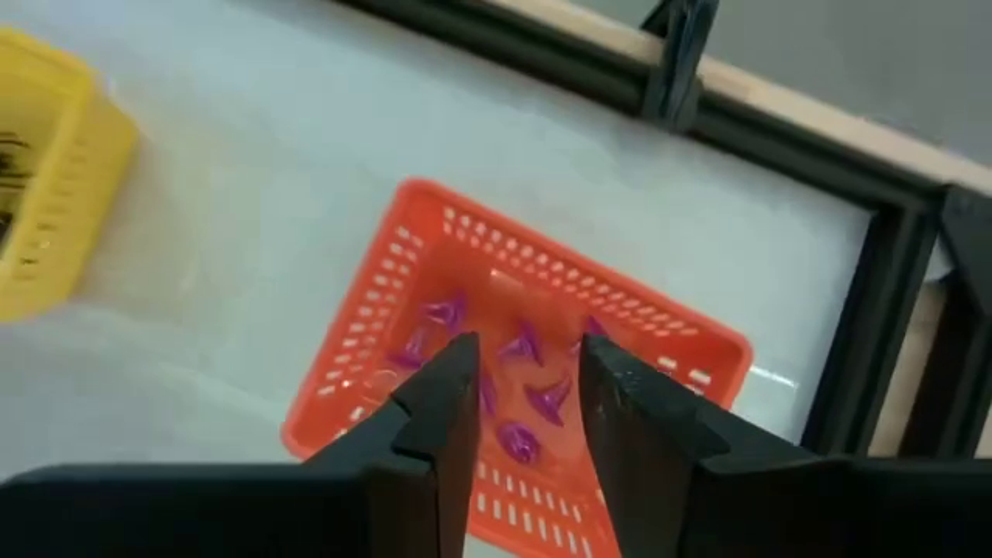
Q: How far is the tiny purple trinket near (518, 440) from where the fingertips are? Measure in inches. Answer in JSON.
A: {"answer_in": 5.9}
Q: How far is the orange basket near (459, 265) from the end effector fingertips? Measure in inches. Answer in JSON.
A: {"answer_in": 5.4}
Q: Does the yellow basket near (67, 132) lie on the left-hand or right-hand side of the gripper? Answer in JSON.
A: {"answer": "left"}
